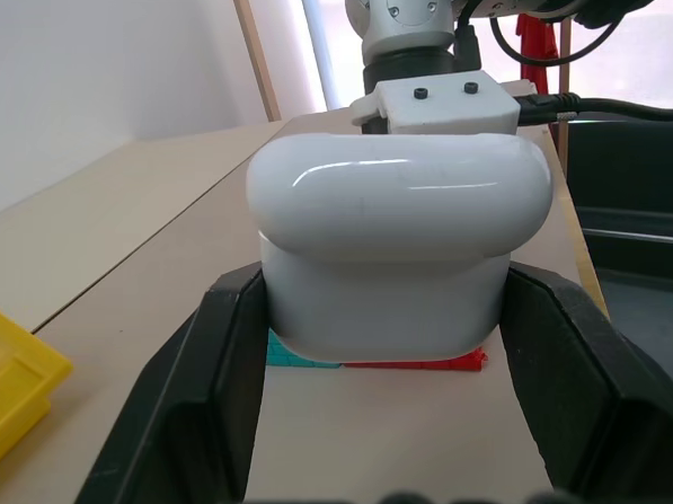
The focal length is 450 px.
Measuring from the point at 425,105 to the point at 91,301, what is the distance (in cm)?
32.6

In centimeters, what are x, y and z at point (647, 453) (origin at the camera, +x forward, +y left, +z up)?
(6.0, -4.4, -2.8)

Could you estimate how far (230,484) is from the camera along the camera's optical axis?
0.227 ft

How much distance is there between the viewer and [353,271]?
8.5 cm

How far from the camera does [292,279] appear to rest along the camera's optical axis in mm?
86

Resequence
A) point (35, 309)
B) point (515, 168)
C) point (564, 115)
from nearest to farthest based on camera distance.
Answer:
point (515, 168) → point (564, 115) → point (35, 309)

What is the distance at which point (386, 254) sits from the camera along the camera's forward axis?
78 mm

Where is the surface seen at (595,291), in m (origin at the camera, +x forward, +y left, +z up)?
(0.239, -0.142, -0.022)

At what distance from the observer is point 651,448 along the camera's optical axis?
0.060 m

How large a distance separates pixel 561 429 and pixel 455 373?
0.145 meters

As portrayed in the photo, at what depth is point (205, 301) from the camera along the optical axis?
0.253 feet

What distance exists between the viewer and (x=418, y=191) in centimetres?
7.2

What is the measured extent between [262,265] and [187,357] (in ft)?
0.096

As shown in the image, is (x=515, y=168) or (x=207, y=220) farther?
(x=207, y=220)

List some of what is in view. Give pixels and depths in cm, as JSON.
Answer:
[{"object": "case", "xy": [395, 246], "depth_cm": 7.6}]

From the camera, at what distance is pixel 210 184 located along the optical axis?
0.564 m

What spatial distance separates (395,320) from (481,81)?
0.108m

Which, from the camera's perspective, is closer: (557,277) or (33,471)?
(557,277)
